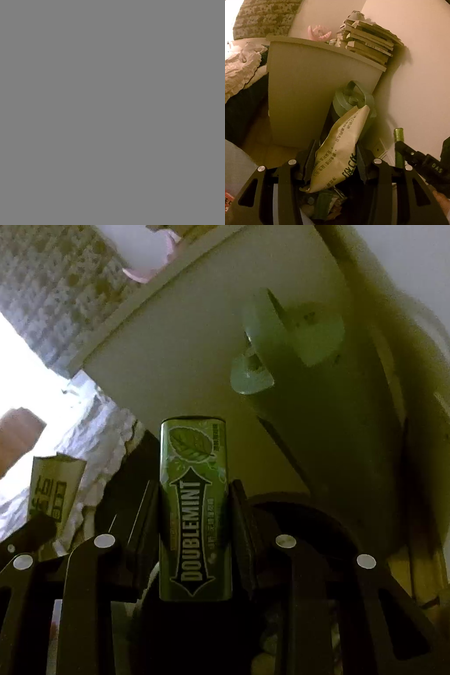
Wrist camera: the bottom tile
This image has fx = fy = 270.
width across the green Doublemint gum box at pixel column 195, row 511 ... 2.7 cm
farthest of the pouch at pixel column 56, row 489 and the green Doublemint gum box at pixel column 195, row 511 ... The pouch
